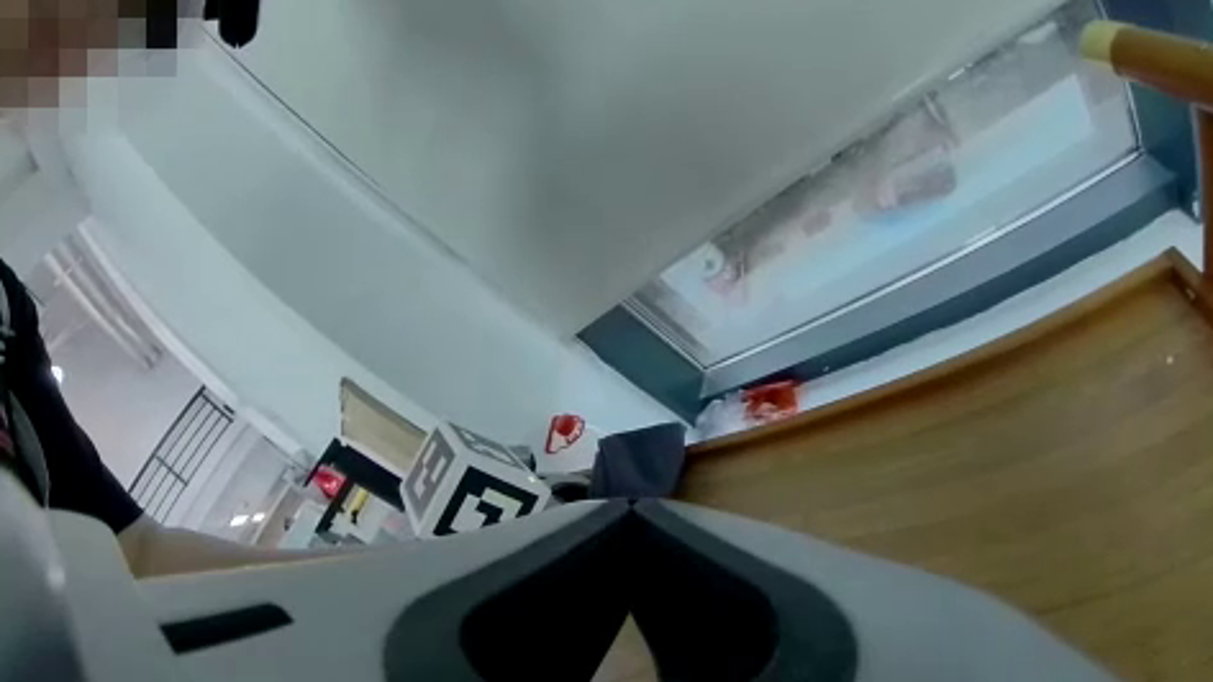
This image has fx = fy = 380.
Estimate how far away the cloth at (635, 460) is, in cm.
35.9
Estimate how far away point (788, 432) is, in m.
0.293
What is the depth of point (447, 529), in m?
0.206
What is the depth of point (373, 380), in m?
0.471
